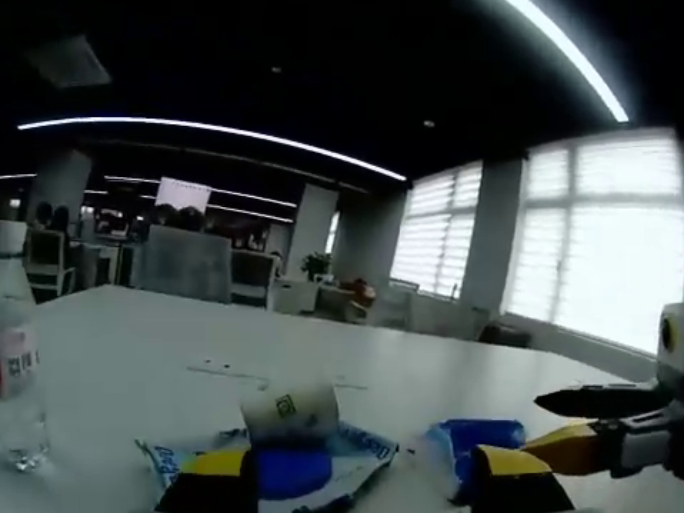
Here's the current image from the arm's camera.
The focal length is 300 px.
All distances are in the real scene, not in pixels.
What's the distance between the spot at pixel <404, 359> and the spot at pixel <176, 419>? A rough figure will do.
That's roughly 58 cm.
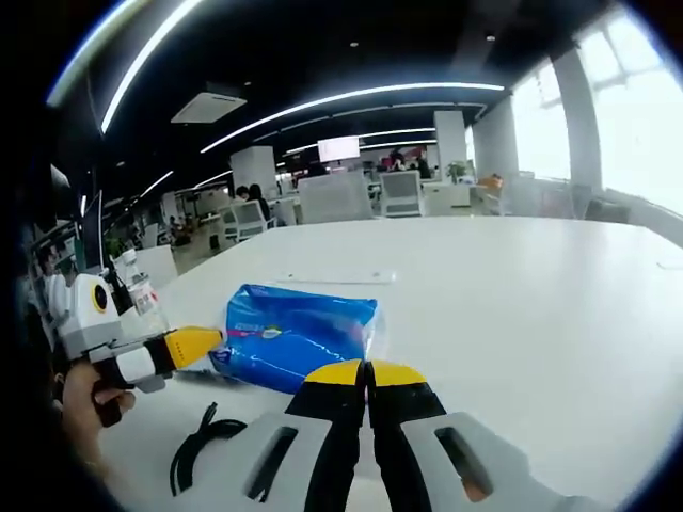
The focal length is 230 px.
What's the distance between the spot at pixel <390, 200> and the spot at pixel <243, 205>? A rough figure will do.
That's roughly 199 cm.
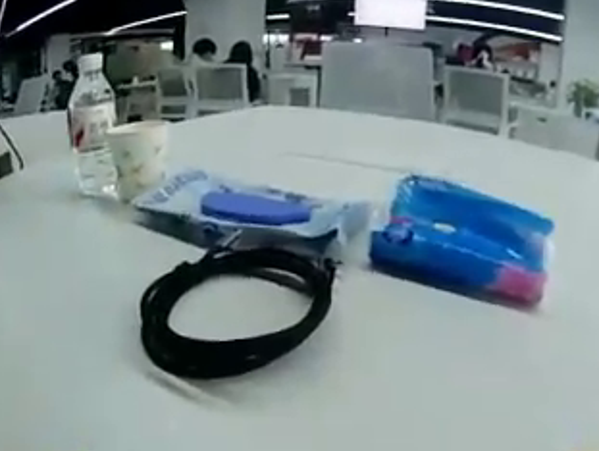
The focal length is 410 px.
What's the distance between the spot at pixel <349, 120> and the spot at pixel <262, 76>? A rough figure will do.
That's roughly 309 cm.
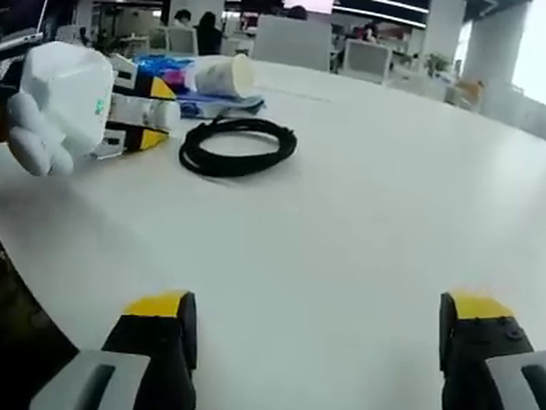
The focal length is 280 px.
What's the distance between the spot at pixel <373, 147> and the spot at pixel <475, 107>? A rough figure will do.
That's roughly 258 cm.
